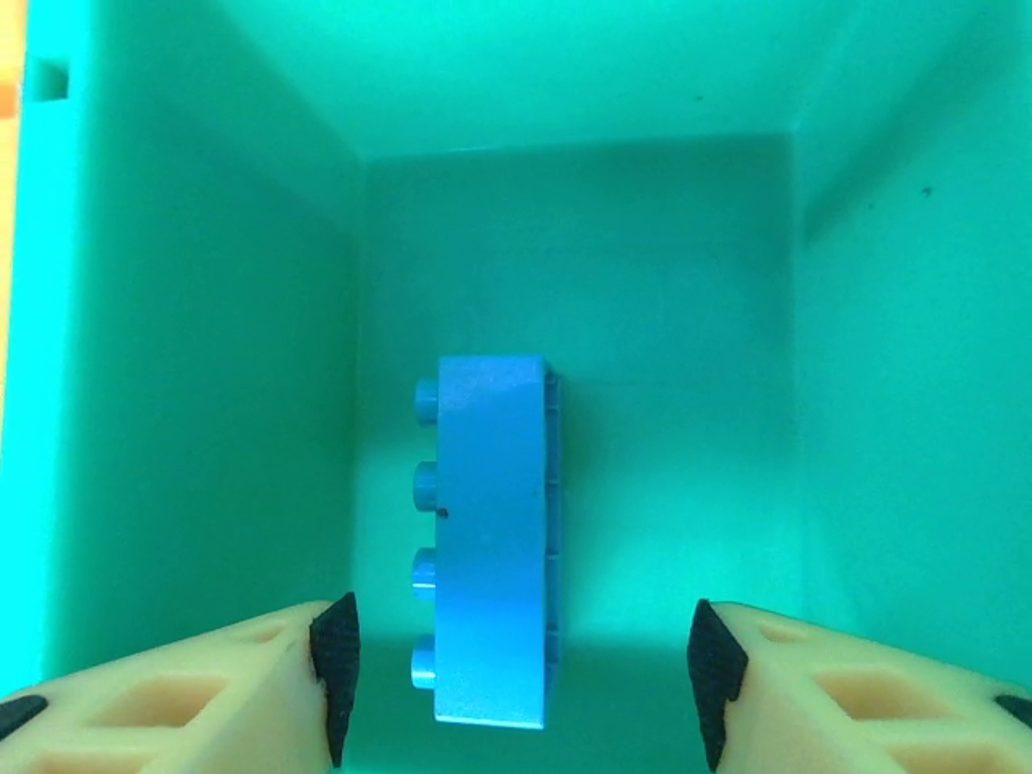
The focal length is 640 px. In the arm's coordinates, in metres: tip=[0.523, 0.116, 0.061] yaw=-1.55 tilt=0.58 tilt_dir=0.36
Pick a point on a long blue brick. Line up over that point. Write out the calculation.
Long blue brick: at (492, 549)
Where the gripper would land: (536, 611)
Error right in the picture ≈ -0.007 m
Error up in the picture ≈ 0.010 m
Picture right, in the arm's axes = (cos(yaw), sin(yaw)) = (cos(-1.55), sin(-1.55)) = (0.021, -1.000)
Picture up, in the arm's axes = (-sin(yaw), cos(yaw)) = (1.000, 0.021)
Move = error right × picture right + error up × picture up = -0.007 × (0.021, -1.000) + 0.010 × (1.000, 0.021) = (0.010, 0.007) m
New position = tip + move = (0.523, 0.116) + (0.010, 0.007) = (0.533, 0.123) m
Distance to move = √(0.010² + 0.007²) = 0.012 m
Already lined up (within 0.02 m)? 0.012 < 0.02, so yes
